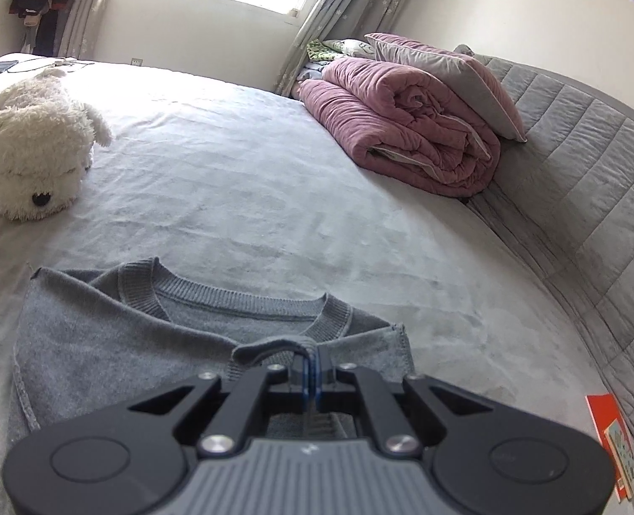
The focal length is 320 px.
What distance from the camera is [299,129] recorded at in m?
0.846

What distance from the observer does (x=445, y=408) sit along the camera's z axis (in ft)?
0.233

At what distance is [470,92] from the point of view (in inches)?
28.71

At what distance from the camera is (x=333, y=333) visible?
0.275 metres

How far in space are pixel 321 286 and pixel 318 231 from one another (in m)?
0.113

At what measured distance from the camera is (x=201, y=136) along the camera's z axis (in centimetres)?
54.4

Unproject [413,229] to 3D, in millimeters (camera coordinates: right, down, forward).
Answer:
(183, -55, 580)

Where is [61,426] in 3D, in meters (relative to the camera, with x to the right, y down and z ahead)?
(-0.061, 0.039, 0.048)

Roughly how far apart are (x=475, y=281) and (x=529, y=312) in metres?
0.154

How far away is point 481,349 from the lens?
36.8 centimetres

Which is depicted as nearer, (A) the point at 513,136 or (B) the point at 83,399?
(B) the point at 83,399

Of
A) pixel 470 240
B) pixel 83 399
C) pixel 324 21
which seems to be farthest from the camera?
pixel 324 21

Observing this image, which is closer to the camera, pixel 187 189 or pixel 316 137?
pixel 187 189

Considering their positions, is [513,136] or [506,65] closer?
[513,136]

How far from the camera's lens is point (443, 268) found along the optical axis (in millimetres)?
502

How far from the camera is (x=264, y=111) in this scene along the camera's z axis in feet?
2.866

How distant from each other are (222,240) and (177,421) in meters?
0.278

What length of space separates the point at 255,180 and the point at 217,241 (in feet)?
0.602

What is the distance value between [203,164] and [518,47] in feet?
4.775

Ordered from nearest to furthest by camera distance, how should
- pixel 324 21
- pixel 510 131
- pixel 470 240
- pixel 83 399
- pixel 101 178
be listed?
pixel 83 399 → pixel 101 178 → pixel 470 240 → pixel 510 131 → pixel 324 21

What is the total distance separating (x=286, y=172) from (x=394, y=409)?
1.689 ft

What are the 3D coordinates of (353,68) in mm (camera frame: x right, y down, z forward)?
(120, -603, 873)

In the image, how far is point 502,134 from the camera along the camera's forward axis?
0.857m
